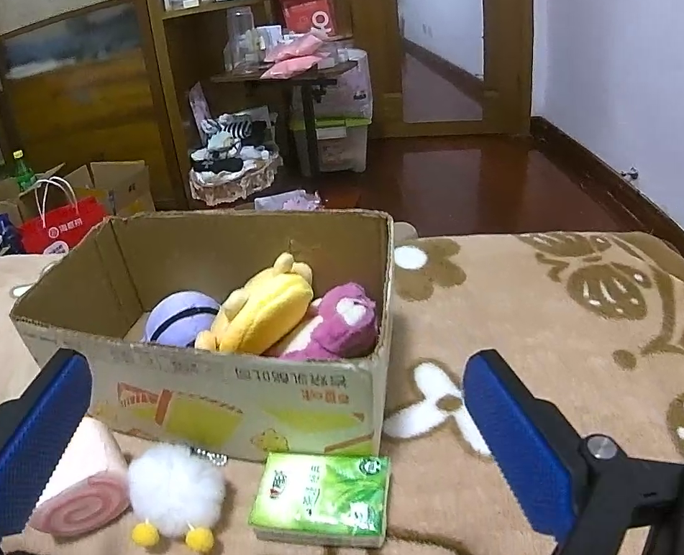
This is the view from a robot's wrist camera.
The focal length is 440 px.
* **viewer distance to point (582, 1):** 1328 millimeters.
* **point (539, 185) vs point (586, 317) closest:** Point (586, 317).
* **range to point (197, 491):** 226 millimeters.
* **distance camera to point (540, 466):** 75 millimeters.
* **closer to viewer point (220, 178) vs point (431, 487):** Point (431, 487).
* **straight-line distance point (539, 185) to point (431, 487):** 1610 millimeters.
